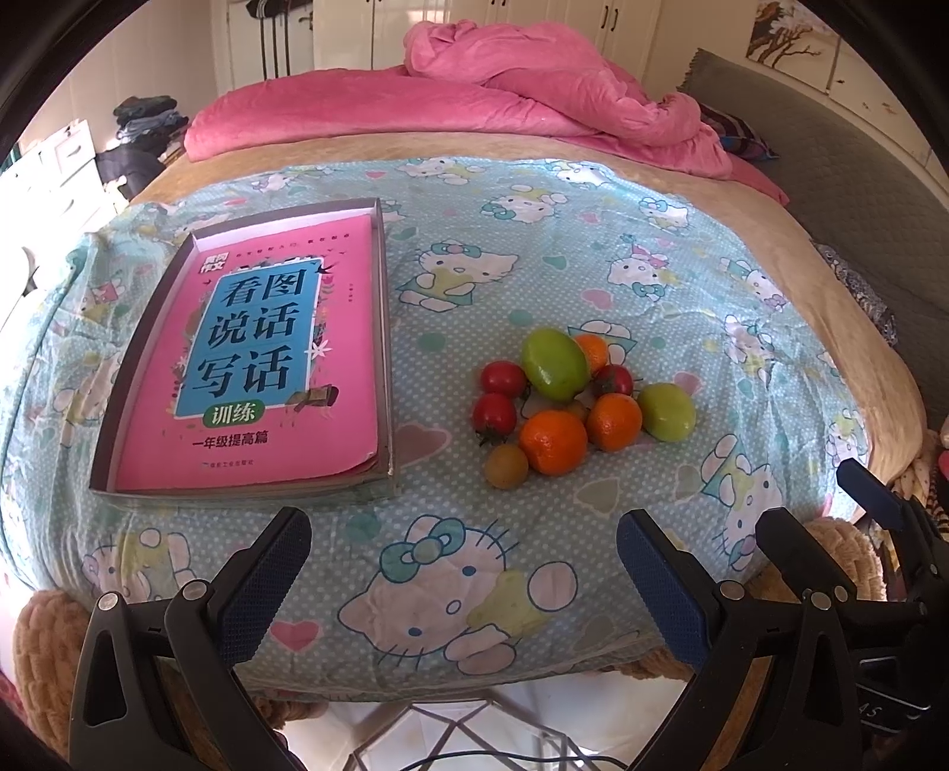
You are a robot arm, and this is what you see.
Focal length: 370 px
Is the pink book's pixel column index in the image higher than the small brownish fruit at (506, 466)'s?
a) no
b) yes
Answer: a
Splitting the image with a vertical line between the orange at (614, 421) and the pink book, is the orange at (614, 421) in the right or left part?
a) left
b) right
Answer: b
